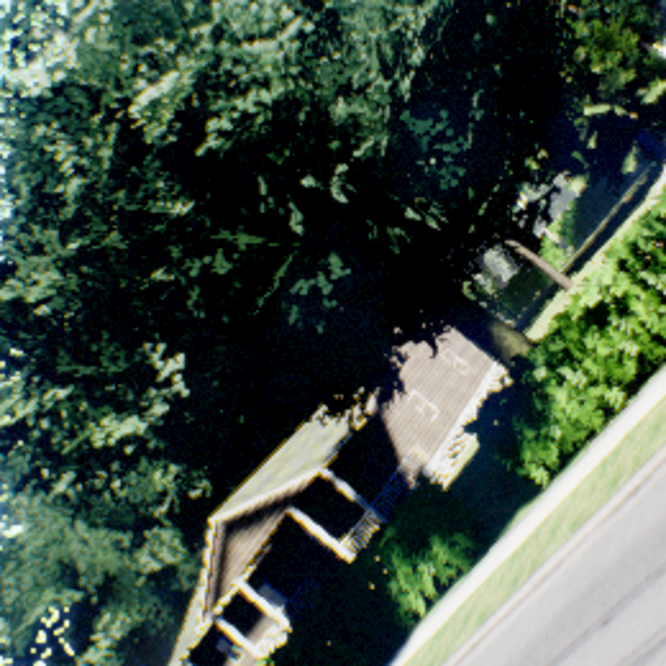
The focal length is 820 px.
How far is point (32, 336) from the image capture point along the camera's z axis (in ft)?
49.8

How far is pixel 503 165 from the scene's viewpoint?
1531cm

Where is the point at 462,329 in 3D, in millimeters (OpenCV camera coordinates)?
(2899, -126, 17896)

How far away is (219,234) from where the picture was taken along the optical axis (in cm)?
1316

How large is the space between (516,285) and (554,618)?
6669 centimetres

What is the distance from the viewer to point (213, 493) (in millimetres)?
61219

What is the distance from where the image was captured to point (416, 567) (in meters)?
20.2

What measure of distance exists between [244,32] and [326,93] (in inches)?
84.2

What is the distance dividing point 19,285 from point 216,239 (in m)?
2.94

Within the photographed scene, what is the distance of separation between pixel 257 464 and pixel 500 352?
4653 cm

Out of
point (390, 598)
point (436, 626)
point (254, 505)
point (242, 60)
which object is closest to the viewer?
point (242, 60)

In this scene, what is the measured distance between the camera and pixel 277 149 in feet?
40.5

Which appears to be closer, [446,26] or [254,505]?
[446,26]

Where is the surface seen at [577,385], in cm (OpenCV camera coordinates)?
(518, 108, 1688)

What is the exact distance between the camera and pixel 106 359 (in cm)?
1387

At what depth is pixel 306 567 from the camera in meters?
41.5

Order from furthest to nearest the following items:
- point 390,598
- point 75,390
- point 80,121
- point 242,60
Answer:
point 390,598, point 80,121, point 75,390, point 242,60

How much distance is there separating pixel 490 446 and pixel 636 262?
16.5 feet

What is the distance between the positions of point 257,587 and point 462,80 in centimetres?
3413

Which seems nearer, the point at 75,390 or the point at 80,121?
the point at 75,390

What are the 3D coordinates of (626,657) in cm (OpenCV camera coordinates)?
(301, 327, 834)

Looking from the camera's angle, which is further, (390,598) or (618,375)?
(390,598)

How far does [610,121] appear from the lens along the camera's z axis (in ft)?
149
